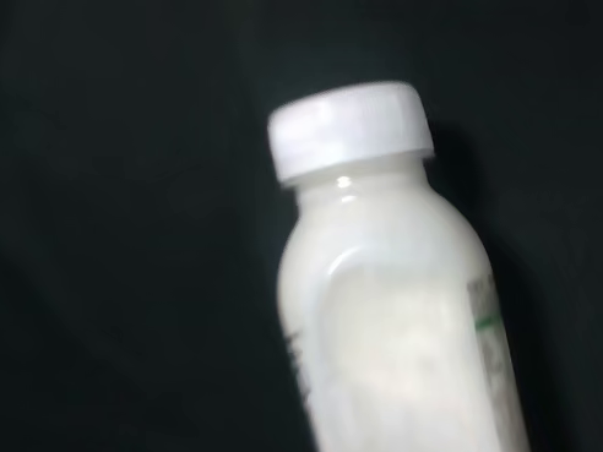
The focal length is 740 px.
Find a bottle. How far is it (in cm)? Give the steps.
Pixel: (401, 366)
Endpoints: (296, 371), (503, 325)
Size in the image = √((503 − 296)² + (371 − 325)²) = 212 px
Physical size ≈ 4.9 cm
Depth = focal length × physical size ÷ size in the image = 740 × 4.9 ÷ 212 = 17.1 cm
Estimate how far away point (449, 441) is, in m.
0.17
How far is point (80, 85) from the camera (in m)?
0.20
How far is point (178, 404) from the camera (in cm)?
21.0
